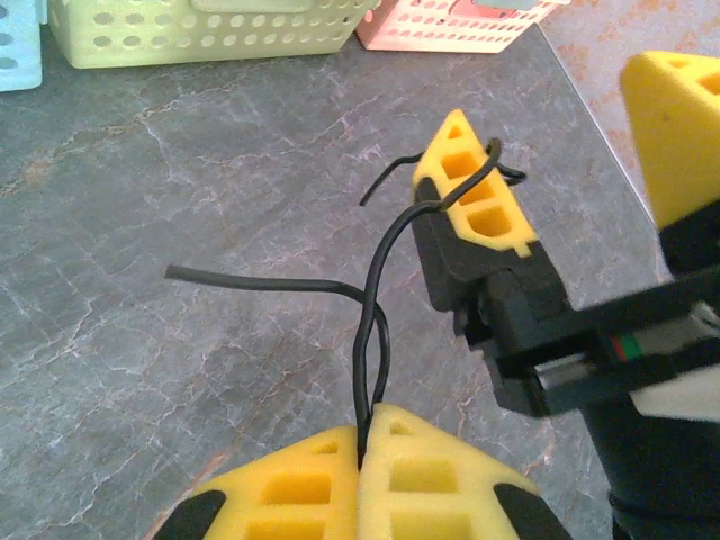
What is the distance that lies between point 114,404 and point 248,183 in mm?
142

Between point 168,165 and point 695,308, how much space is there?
9.72 inches

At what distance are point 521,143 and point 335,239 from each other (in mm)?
255

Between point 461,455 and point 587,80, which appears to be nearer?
point 461,455

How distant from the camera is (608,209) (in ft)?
1.561

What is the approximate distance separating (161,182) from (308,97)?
0.131m

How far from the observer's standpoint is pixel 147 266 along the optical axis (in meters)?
0.226

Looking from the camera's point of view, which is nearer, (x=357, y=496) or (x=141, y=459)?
(x=357, y=496)

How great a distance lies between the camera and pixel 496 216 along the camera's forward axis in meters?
0.126

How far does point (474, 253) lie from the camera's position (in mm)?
119

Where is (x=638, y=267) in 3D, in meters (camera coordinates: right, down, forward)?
(0.302, -0.004, 0.466)

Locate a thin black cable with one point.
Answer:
(377, 259)

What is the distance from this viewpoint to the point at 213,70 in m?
0.287

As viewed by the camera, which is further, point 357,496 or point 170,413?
point 170,413

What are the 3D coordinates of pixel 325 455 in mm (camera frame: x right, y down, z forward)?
(-5, 31, 74)

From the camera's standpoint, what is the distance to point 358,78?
352 mm

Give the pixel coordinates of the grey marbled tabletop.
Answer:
(170, 394)

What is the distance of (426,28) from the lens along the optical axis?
0.367 m

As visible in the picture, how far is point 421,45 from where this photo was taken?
39.1 cm
